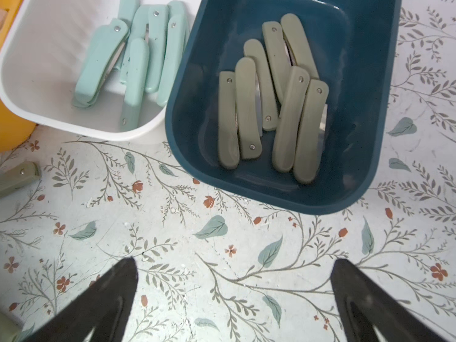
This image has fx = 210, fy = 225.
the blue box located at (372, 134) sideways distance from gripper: 106 mm right
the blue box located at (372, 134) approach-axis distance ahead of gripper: 87 mm
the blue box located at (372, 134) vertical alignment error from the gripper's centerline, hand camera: 30 mm up
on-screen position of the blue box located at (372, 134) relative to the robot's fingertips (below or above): above
